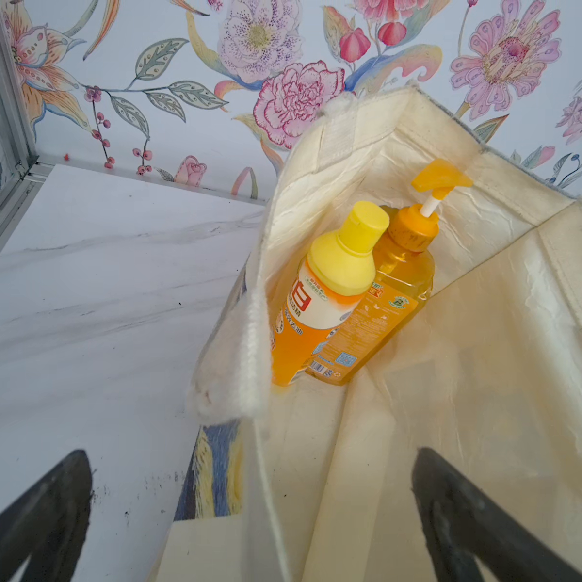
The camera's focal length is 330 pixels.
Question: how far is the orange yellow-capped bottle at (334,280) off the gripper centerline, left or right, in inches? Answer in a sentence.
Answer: The side-to-side move that centers the gripper on the orange yellow-capped bottle at (334,280) is 2.3 inches right.

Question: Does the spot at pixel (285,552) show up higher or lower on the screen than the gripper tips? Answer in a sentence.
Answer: In the picture, the spot at pixel (285,552) appears lower than the gripper tips.

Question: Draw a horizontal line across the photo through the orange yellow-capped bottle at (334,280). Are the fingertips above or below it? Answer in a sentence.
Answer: In the photo, the fingertips are below the orange yellow-capped bottle at (334,280).

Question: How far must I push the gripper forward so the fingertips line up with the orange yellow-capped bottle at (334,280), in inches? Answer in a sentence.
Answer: Counting only the direction the gripper points, the orange yellow-capped bottle at (334,280) is ahead of the jaw tips by 5.9 inches.

